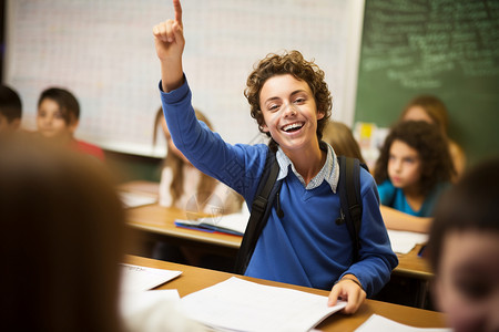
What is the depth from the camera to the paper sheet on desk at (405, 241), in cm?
214.3
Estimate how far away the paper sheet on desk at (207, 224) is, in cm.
216.4
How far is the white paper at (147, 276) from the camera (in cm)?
120.6
